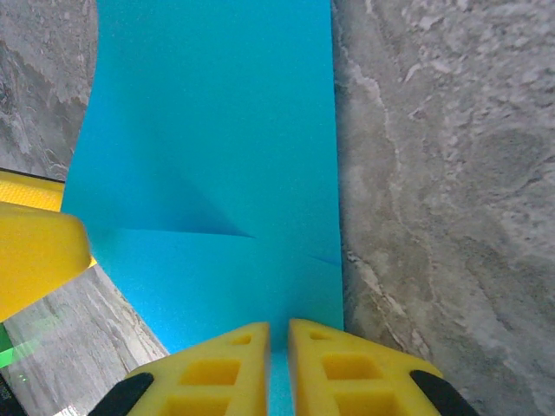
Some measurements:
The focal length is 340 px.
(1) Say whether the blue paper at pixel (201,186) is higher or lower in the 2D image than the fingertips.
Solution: higher
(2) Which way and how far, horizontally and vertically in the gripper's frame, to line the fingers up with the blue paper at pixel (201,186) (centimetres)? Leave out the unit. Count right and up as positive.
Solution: [-2.4, 3.4]
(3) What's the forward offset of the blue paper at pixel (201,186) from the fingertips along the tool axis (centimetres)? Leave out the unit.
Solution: 2.6
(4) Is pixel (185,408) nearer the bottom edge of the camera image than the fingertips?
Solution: yes
